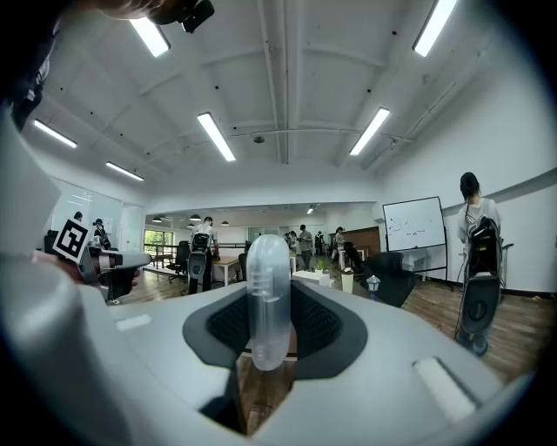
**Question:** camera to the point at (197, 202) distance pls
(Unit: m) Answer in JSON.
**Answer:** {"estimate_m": 3.569}

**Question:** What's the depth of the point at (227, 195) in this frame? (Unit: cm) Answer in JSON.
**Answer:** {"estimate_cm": 355.6}

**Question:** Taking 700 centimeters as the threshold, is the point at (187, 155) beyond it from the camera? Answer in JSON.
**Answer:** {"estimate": false}

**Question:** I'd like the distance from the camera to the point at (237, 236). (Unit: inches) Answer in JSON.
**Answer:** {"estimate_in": 215.0}

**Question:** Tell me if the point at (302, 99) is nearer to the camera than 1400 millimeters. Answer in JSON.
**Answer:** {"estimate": false}

